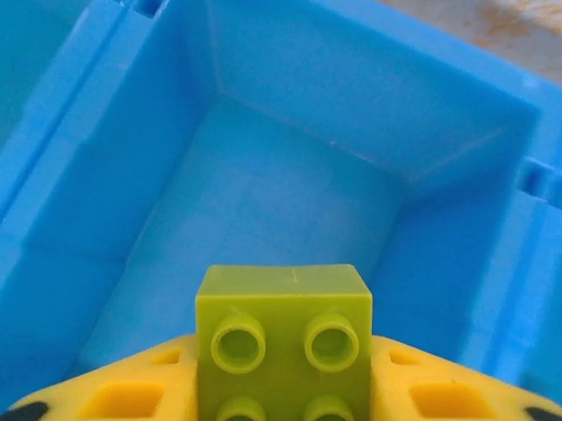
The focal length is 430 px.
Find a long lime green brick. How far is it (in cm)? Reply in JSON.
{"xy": [285, 332], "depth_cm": 7.7}
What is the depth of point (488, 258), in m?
0.139
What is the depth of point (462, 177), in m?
0.186
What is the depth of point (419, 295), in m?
0.175
